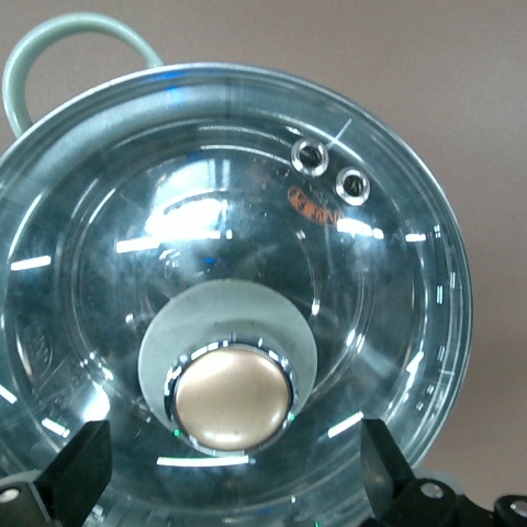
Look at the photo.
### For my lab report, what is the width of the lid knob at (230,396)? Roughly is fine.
Approximately 4cm.

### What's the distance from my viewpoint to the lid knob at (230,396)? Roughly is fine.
Approximately 15cm.

